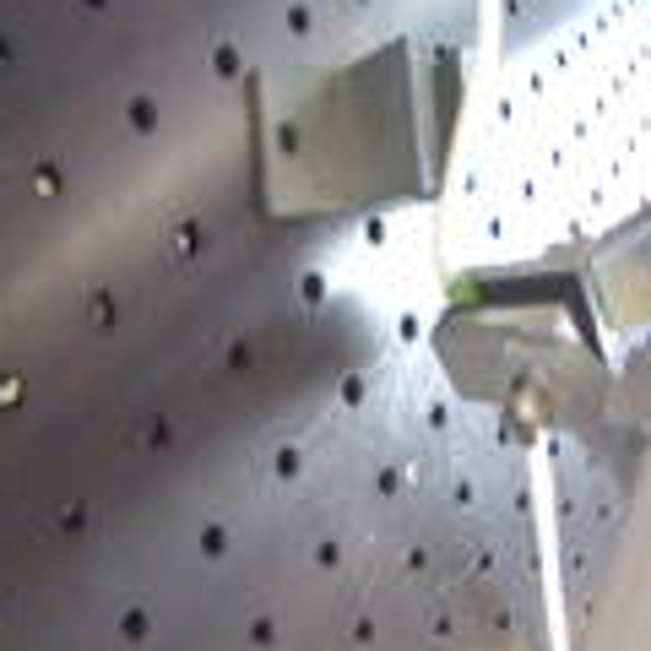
**Which has the larger distance to the camera, point (371, 501) or point (154, 360)?**
Point (371, 501)

**How far away does point (252, 648) sit from the point where this was shot (cm)?**
13.9 centimeters

**If I'm looking through this camera, how far away is point (105, 268) (cm)?**
11.9 centimeters

**In this picture, how far from the camera is point (89, 415) (cm)?**
11.7 centimeters

**How far does the camera sit from point (8, 214) (cm)?**
10.6 centimeters

**Along the viewing direction, how far away is point (29, 78) (cm)?**
10.8 centimeters

**Kindly provide the distance between point (252, 648) and point (154, 360). (Unit: cm)**
6.2 centimeters

